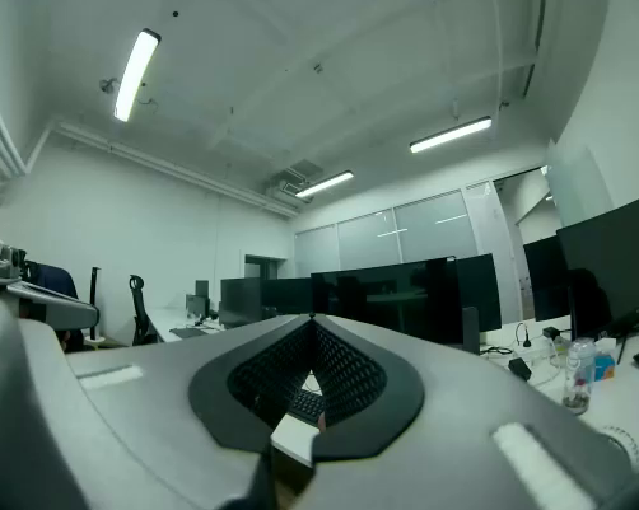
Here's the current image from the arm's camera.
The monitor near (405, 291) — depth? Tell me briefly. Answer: 0.65m or so.
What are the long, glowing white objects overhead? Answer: Ceiling lights
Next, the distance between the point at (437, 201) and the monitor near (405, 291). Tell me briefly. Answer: Looks like 2.74m.
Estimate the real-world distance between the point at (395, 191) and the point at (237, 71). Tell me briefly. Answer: Straight line: 2.97m.
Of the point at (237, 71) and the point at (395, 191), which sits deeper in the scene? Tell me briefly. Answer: Probably the point at (395, 191).
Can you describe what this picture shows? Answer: A wide-angle view of a white-walled office with desks, dark computer monitors and chairs, seen past a grey and black device in the foreground.
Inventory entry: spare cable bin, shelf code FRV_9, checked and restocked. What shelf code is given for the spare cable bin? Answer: The shelf code for the spare cable bin is FRV_9.
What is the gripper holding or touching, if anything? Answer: Nothing that can be seen
